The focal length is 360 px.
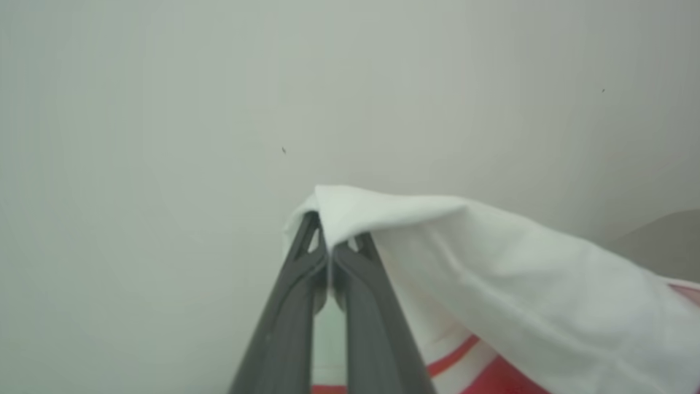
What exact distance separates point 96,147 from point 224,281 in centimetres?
23.7

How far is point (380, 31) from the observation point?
18.85 inches

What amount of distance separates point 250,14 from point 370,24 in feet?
0.518

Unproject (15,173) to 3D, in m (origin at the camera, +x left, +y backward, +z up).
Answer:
(0.378, -0.364, 0.027)

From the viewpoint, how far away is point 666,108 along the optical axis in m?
0.737

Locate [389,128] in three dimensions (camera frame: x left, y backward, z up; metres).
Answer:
(-0.057, -0.523, 0.101)

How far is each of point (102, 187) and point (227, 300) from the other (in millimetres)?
225

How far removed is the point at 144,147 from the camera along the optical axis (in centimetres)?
41.0

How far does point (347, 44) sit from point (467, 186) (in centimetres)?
30.2

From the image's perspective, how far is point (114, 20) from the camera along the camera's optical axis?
0.361m

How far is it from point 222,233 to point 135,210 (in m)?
0.111

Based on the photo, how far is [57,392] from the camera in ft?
1.459

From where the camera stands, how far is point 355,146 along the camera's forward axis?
1.674 feet

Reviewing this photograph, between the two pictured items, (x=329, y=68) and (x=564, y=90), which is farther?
(x=564, y=90)

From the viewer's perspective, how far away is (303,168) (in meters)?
0.491

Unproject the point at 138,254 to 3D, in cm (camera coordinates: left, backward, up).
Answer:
(27.5, -43.9, -7.5)

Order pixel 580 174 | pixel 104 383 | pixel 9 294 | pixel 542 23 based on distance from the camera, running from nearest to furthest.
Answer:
pixel 9 294 → pixel 104 383 → pixel 542 23 → pixel 580 174

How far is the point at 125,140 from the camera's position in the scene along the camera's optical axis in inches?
15.74

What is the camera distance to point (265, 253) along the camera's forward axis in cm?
50.5

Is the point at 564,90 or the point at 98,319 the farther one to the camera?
the point at 564,90

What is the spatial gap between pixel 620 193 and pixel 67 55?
0.956 meters

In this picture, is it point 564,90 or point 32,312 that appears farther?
point 564,90

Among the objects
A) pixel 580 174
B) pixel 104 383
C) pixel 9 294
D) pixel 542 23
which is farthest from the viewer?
pixel 580 174
